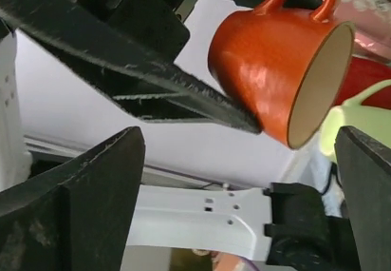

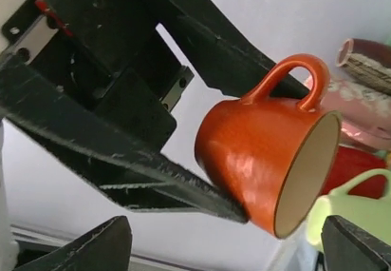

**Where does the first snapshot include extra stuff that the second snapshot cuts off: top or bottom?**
bottom

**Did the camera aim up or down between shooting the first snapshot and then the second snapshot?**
up

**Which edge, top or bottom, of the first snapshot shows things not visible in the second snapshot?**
bottom

